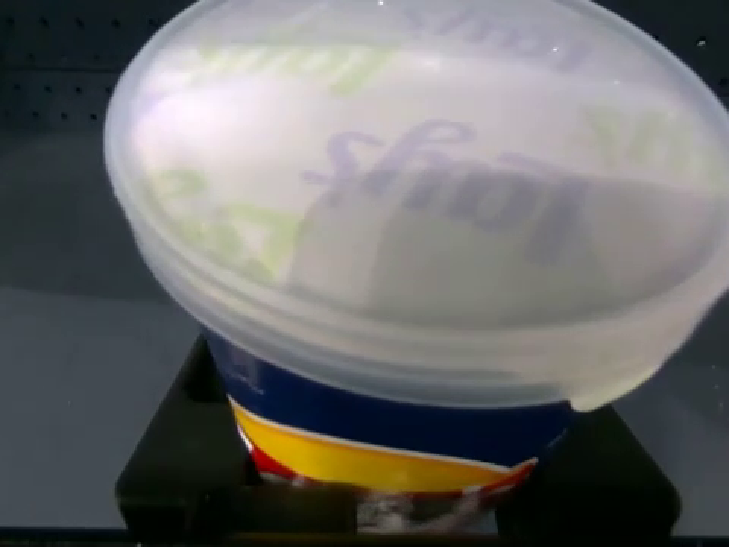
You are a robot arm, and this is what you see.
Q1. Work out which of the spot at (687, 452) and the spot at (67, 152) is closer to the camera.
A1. the spot at (687, 452)

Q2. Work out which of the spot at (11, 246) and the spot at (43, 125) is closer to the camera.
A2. the spot at (11, 246)

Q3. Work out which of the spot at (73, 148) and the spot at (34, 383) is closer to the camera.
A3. the spot at (34, 383)

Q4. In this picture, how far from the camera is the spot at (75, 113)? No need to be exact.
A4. 370 millimeters

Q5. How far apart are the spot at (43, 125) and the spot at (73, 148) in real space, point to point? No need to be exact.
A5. 40 millimeters

